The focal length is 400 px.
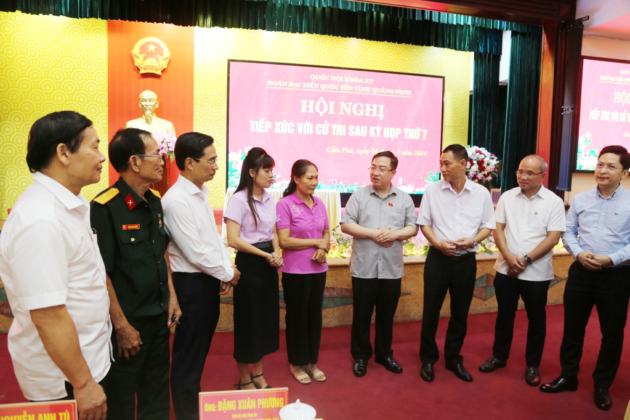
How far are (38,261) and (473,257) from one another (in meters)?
2.45

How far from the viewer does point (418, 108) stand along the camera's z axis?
7.17m

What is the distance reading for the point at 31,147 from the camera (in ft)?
3.51

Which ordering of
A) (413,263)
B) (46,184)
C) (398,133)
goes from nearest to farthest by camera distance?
(46,184)
(413,263)
(398,133)

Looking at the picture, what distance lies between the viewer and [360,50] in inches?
269

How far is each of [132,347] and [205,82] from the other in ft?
18.3

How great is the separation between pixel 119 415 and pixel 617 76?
24.7 feet

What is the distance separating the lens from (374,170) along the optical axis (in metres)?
2.70

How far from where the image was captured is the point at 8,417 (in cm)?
82

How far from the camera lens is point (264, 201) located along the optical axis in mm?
2322

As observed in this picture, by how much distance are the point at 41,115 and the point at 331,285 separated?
5061mm

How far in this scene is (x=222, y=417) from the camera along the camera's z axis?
98 cm

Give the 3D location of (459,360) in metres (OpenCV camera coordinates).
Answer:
(0.98, 1.02, 2.70)

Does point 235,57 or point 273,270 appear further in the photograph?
point 235,57

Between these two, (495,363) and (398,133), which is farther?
(398,133)

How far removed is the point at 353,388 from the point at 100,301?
1.78 metres

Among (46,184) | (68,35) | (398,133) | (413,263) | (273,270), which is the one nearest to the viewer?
(46,184)

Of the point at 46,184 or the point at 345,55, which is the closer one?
the point at 46,184

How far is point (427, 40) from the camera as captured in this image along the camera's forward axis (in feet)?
22.7

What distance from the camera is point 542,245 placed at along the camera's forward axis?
8.50 ft

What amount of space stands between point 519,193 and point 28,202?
276cm

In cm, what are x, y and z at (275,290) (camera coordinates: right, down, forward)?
(-24, 48, 239)

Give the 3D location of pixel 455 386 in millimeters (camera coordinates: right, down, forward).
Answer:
(896, 1126, 2545)
